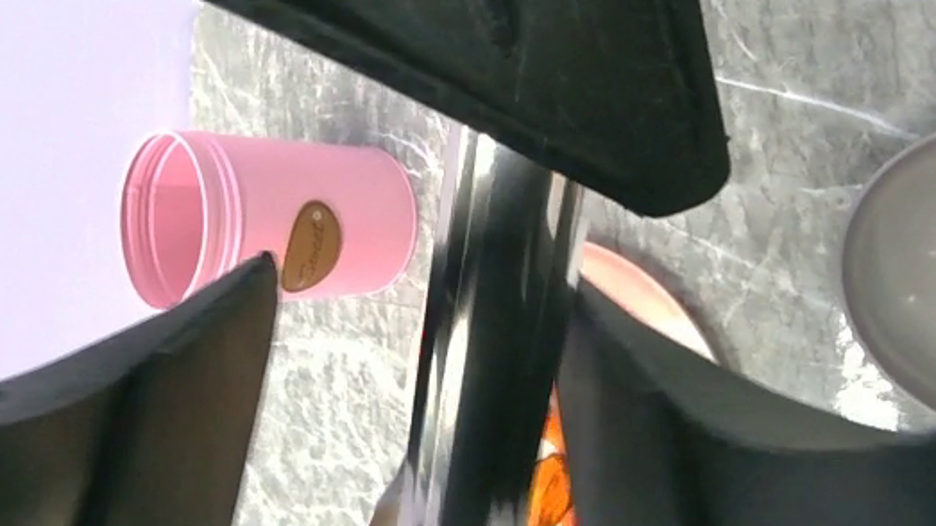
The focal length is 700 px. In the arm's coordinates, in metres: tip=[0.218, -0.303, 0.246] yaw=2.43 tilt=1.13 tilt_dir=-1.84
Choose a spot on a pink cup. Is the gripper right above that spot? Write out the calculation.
Pink cup: at (212, 201)
Spot straight below the gripper: (772, 262)
Gap right in the image ≈ -0.227 m
Gap up in the image ≈ 0.027 m
Image right, in the arm's axes = (cos(yaw), sin(yaw)) = (cos(2.43), sin(2.43)) = (-0.757, 0.653)
Image up, in the arm's axes = (-sin(yaw), cos(yaw)) = (-0.653, -0.757)
Move = gap right · image right + gap up · image up = -0.227 · (-0.757, 0.653) + 0.027 · (-0.653, -0.757) = (0.154, -0.169) m
Goal = tip + move = (0.218, -0.303) + (0.154, -0.169) = (0.372, -0.472) m
Length of the move = √(0.154² + (-0.169)²) = 0.229 m
Lined up (within 0.02 m)? 0.229 ≥ 0.02, so no
